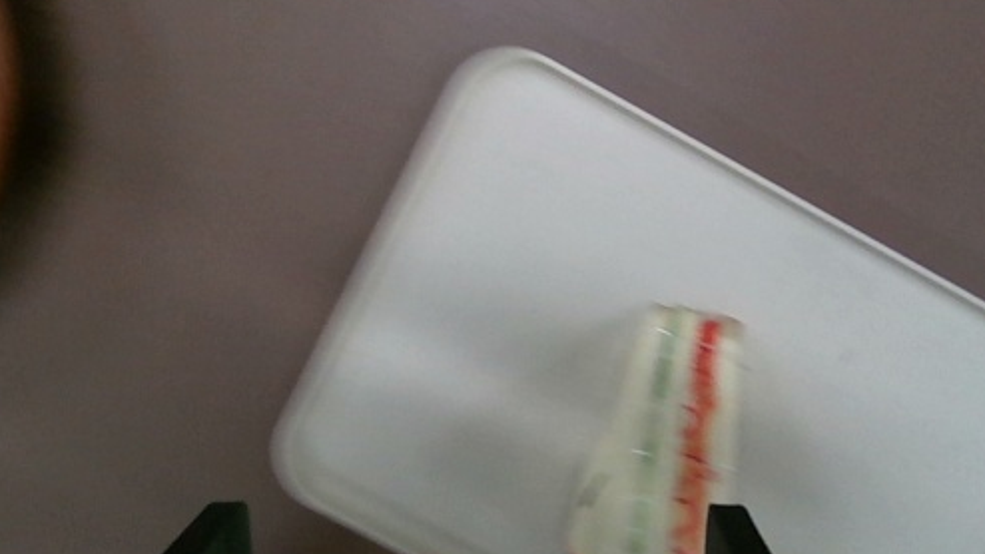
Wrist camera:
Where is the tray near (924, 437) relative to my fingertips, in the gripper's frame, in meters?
0.213 meters to the right / 0.075 meters down / 0.228 meters forward.
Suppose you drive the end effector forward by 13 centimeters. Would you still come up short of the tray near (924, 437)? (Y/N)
Y.
